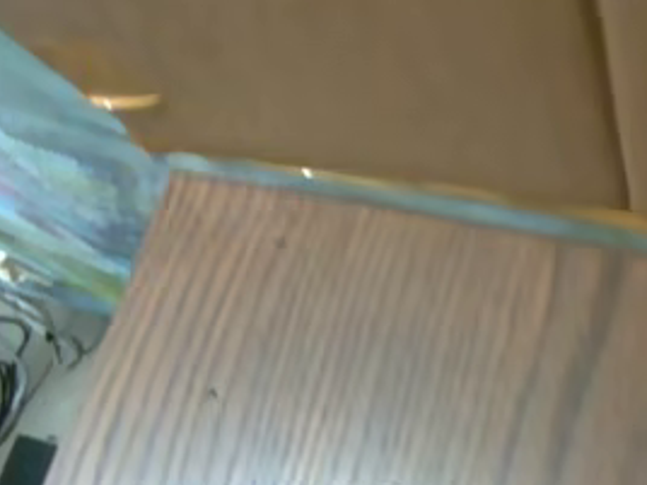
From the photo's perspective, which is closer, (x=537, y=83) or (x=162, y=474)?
(x=537, y=83)

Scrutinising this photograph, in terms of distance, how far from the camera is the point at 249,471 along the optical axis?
291 mm

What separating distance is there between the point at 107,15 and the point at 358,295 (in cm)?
12.4

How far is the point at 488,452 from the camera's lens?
25.6cm

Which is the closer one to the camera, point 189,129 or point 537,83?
point 537,83

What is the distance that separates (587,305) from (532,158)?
2.19 inches

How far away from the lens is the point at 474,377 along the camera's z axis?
0.879 feet

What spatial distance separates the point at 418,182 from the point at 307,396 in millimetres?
90

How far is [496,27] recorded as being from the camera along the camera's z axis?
192 mm

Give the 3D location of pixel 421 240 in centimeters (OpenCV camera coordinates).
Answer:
(3.8, -0.1, 29.7)

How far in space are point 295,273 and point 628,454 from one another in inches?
5.67

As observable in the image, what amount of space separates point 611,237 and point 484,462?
0.091 m

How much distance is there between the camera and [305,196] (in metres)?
0.327

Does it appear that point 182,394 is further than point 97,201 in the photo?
No

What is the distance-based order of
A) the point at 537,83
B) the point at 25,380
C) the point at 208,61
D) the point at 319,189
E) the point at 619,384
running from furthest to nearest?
the point at 25,380
the point at 319,189
the point at 208,61
the point at 619,384
the point at 537,83

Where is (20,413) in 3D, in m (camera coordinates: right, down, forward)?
(-0.449, 0.263, 1.284)

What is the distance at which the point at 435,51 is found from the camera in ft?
0.706

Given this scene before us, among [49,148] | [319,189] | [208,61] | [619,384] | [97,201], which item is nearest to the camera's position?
[619,384]

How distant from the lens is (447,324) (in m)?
0.280

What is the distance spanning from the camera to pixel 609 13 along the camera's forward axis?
168 mm

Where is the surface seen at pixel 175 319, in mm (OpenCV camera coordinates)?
(-57, 32, 330)

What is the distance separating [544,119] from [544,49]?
3.6cm

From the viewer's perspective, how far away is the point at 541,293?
0.882 ft
